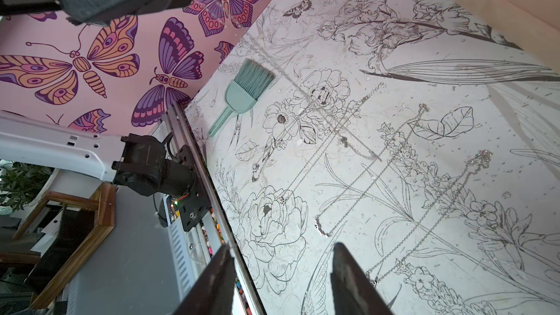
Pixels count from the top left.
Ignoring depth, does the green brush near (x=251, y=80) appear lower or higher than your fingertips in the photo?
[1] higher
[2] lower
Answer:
[1] higher
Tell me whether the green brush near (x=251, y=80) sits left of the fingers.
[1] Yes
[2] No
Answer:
[1] Yes
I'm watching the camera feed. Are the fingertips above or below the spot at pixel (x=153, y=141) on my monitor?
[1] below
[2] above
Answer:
[1] below
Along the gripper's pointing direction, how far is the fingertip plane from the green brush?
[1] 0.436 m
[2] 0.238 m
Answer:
[1] 0.436 m
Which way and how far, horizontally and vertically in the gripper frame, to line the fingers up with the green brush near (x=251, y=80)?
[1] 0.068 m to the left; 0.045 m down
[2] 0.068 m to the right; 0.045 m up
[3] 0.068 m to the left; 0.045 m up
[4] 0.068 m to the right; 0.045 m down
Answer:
[1] 0.068 m to the left; 0.045 m down
